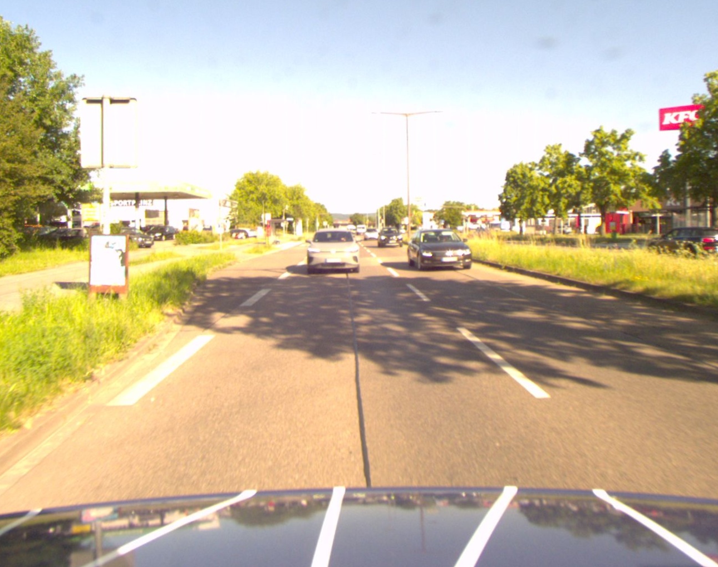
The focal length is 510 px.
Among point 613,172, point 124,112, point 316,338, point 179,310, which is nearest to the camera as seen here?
point 316,338

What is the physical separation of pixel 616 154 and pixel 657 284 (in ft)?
156

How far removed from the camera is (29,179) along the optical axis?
2015cm

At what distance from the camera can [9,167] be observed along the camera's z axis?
722 inches

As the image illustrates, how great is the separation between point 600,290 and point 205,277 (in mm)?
11710

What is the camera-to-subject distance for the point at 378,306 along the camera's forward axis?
34.6ft

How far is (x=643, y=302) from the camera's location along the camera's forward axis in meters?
9.70

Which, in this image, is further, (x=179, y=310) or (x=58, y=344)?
(x=179, y=310)

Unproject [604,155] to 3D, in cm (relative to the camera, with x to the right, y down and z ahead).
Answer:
(2443, -1291, 5066)

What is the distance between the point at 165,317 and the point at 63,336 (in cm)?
298

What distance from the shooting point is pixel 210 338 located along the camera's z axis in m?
8.11

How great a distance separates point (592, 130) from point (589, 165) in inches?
142

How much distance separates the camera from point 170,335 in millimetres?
8193

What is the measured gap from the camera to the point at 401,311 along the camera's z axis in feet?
33.4

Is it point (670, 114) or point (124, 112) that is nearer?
point (124, 112)

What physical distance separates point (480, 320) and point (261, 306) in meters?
4.83

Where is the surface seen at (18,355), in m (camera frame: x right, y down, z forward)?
(-3.68, 0.76, 5.43)

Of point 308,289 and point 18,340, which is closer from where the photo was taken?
point 18,340

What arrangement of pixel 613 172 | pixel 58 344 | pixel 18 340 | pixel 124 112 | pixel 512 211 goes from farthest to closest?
pixel 512 211 > pixel 613 172 > pixel 124 112 > pixel 18 340 > pixel 58 344

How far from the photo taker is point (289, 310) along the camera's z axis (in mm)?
10443

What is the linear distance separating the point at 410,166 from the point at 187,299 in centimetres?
3721

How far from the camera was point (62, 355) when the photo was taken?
475 cm

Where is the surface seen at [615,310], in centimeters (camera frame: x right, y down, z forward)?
(476, 47, 976)
